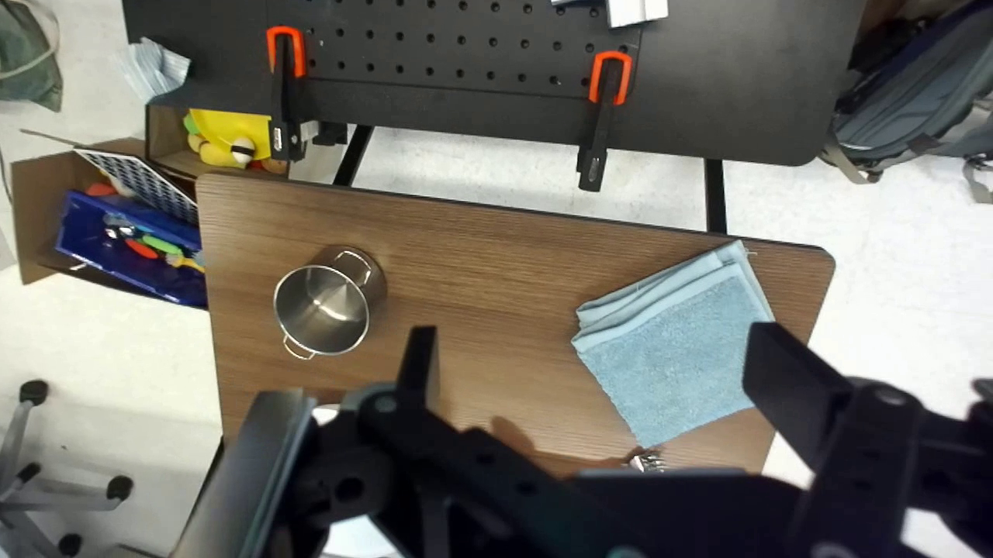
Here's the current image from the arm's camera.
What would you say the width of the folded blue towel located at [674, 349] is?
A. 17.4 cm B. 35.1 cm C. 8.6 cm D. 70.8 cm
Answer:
A.
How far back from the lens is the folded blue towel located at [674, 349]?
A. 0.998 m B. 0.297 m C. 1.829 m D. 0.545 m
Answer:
D.
